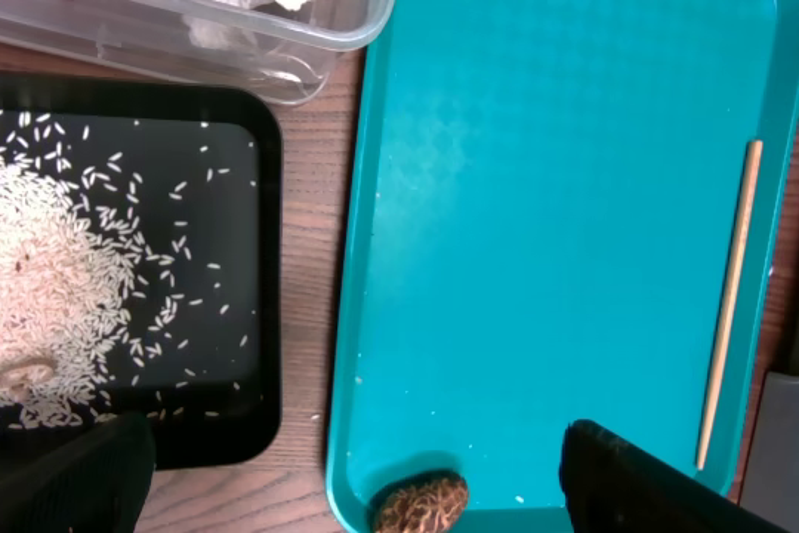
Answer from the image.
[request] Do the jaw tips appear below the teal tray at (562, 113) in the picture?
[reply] Yes.
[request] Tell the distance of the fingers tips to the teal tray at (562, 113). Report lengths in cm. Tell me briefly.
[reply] Looks like 28 centimeters.
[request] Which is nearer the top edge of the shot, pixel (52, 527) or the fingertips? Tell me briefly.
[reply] The fingertips are closer to the top edge than pixel (52, 527).
